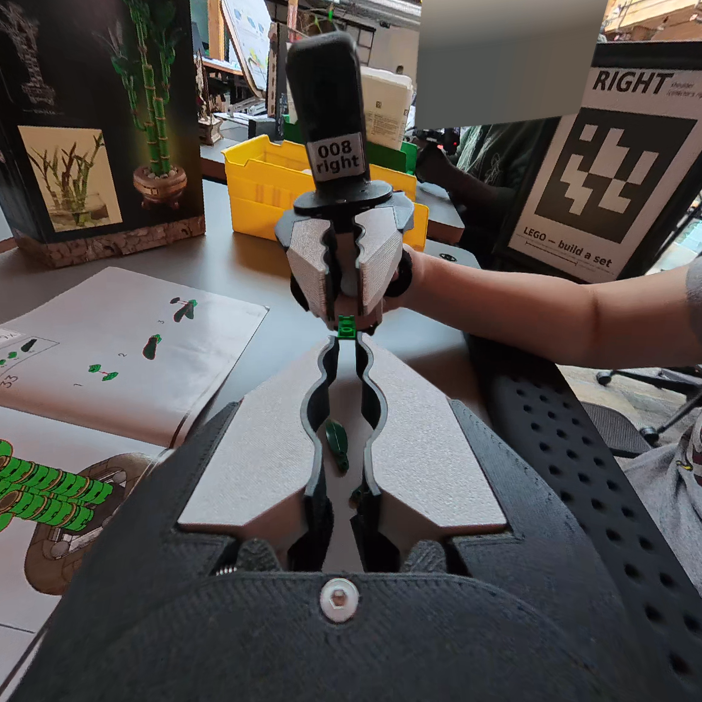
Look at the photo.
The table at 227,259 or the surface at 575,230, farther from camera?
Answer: the surface at 575,230
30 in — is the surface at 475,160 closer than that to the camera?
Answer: no
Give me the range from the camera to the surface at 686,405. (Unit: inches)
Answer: roughly 60.6 in
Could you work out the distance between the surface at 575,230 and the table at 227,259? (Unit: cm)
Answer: roughly 54.7 cm
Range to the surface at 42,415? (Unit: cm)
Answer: roughly 21.1 cm
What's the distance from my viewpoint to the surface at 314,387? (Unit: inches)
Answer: roughly 4.0 in
